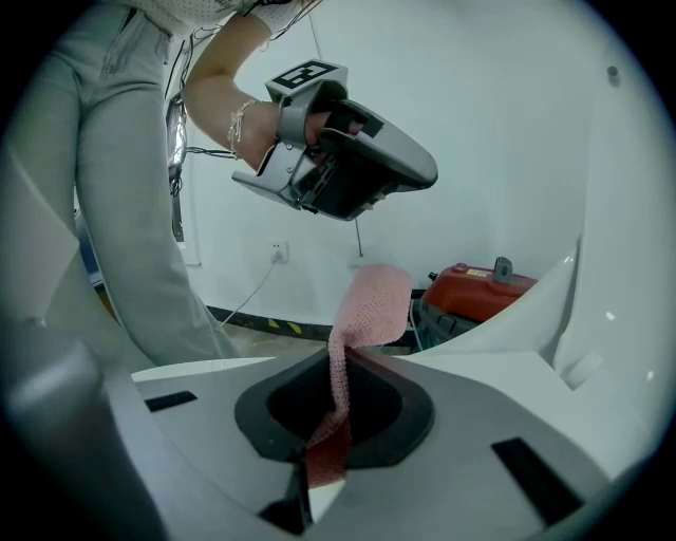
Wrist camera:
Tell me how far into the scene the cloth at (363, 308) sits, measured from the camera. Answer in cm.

It's 10.6cm away.

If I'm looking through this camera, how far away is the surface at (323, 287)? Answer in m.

It's 0.638m away.

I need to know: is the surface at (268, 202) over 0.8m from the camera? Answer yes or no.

no

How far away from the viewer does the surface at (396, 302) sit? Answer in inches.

Somewhere near 4.5in.

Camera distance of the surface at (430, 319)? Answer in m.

The camera is 0.320m from the surface at (430, 319).

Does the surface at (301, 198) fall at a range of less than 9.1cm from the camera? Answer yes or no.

no

